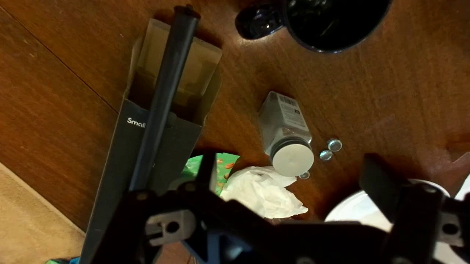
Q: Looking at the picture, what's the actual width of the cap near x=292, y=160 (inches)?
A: About 1.6in
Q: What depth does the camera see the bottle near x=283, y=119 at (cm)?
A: About 28.9cm
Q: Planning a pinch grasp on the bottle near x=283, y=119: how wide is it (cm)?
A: About 5.3cm
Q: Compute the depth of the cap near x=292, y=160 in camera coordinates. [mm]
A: About 272mm
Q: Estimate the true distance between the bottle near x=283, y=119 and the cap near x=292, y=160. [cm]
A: About 4.6cm
